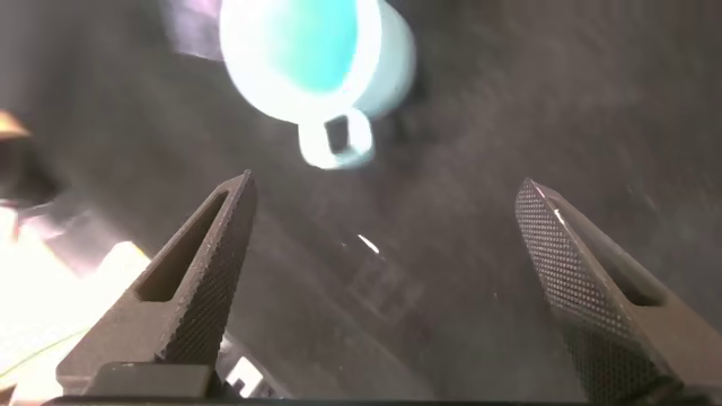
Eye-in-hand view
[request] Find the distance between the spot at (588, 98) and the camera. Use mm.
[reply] ~208 mm
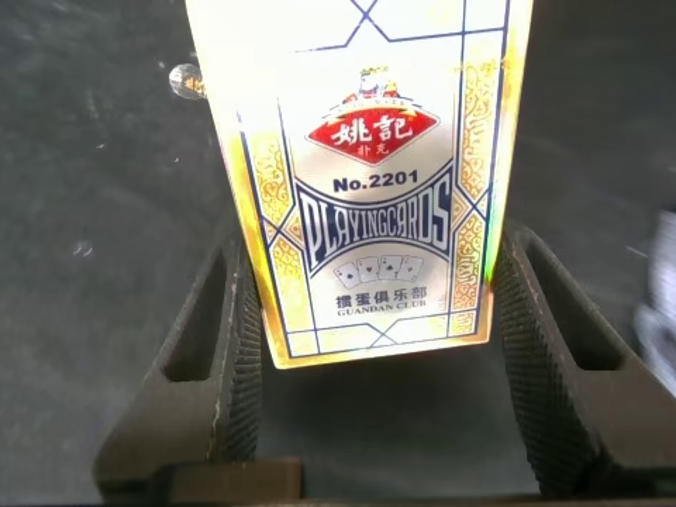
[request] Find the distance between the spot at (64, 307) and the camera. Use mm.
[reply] ~155 mm
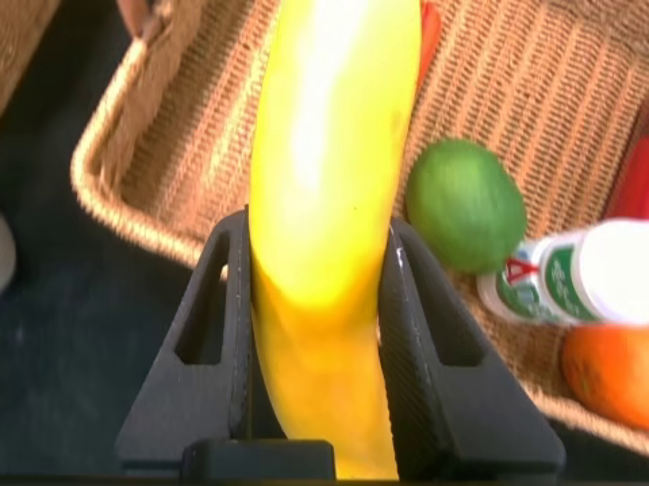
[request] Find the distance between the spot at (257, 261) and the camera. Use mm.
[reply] ~102 mm
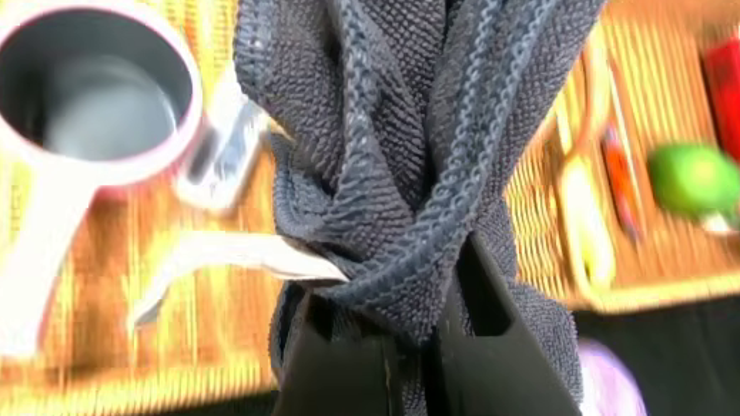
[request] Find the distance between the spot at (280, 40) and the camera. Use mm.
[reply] ~79 mm
